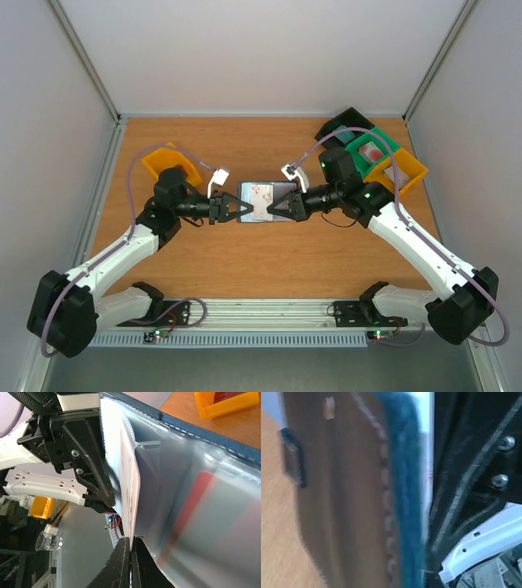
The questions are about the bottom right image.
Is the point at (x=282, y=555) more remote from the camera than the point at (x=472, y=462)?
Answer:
yes
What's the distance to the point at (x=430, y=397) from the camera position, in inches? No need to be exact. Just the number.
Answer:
6
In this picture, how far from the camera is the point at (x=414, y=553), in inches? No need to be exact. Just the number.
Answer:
3
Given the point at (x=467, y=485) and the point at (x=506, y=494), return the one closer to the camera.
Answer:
point at (x=467, y=485)
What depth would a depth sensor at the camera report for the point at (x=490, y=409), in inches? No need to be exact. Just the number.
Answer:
6
